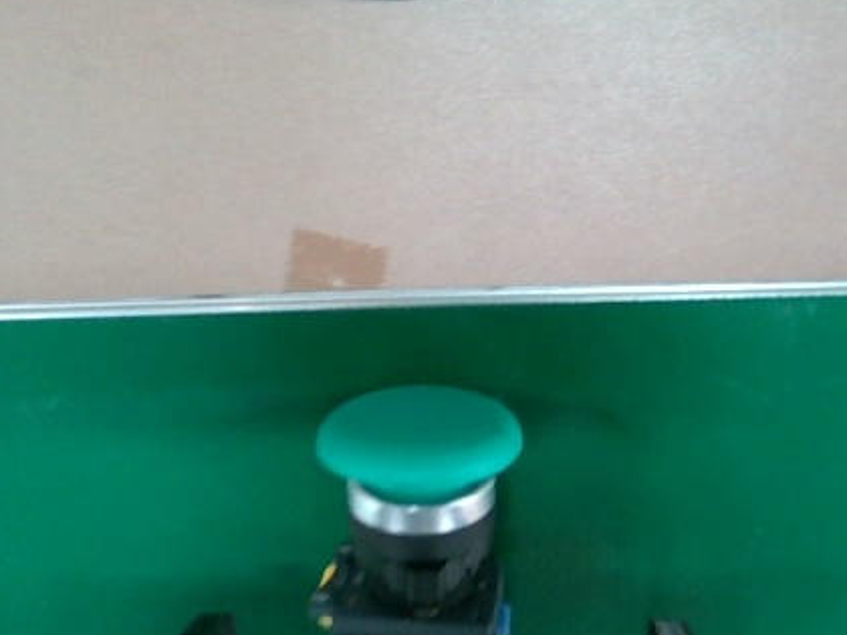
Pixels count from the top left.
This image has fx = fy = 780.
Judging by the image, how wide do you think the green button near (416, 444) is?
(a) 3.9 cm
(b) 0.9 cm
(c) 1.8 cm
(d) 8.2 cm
a

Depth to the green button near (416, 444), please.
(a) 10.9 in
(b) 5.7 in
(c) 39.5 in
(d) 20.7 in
b

